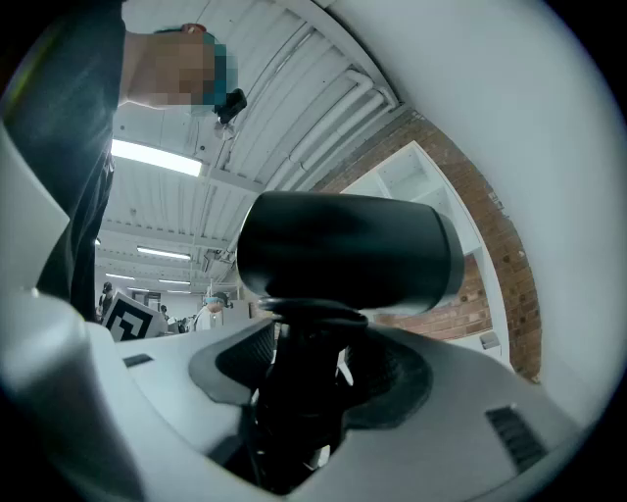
Operator: When you look at this picture and think about how far things are from the camera, which would you say is nearer, the point at (323, 179) or the point at (409, 258)?
Robot: The point at (409, 258).
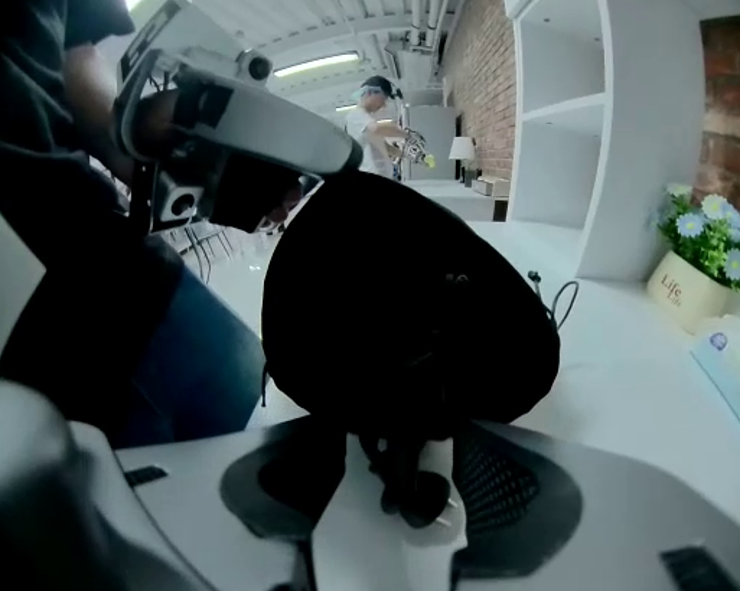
Operator: When you look at this picture and think about how far things are from the camera, which would you say is nearer, the point at (306, 116) or the point at (557, 149)?
Robot: The point at (306, 116).
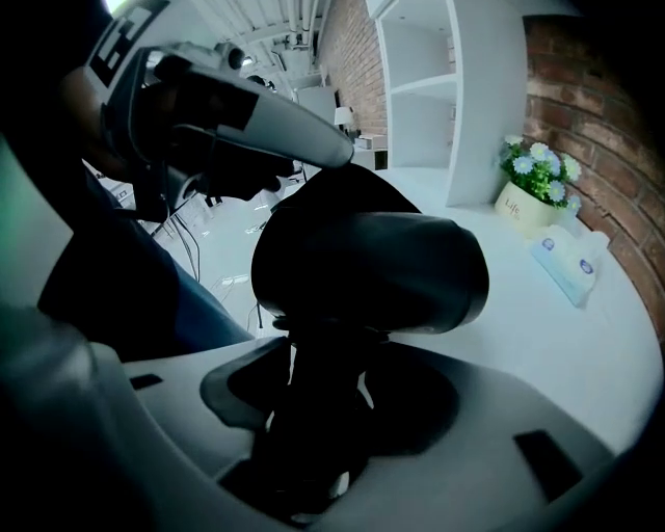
Operator: When you look at this picture and think about how far things are from the camera, which would you say is nearer, the point at (411, 142) or the point at (447, 190)?
Robot: The point at (447, 190).
